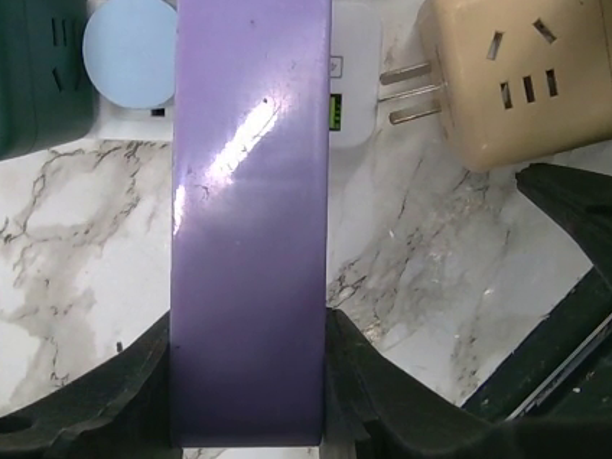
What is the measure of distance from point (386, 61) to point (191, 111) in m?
0.128

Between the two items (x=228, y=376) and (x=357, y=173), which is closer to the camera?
(x=228, y=376)

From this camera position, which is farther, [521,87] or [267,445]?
[521,87]

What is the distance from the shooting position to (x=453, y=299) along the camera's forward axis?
24.0 centimetres

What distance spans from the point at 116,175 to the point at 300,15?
154mm

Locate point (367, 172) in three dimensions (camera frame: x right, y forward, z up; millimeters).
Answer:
(25, 231, 23)

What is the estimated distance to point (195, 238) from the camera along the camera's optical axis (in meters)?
0.112

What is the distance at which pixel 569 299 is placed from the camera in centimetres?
23.8

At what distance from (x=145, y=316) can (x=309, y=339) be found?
162mm

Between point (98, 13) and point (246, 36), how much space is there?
91 mm

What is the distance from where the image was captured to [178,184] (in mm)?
112

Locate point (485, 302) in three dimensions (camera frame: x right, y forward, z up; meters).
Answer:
(0.075, 0.239, -0.031)

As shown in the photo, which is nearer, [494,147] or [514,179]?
[494,147]

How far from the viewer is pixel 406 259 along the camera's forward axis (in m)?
0.238

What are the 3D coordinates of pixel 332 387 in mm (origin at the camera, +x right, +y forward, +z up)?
(5, 97, -27)

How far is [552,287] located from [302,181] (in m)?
0.163

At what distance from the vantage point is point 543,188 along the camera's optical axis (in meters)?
0.174

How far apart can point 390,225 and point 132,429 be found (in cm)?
16.9

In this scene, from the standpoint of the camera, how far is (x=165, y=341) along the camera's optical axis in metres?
0.112

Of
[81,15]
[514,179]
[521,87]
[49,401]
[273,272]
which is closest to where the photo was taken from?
[49,401]

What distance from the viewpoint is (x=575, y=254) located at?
231 mm

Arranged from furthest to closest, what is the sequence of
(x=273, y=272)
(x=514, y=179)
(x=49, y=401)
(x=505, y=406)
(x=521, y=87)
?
(x=505, y=406)
(x=514, y=179)
(x=521, y=87)
(x=273, y=272)
(x=49, y=401)

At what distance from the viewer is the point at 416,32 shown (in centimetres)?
21.7
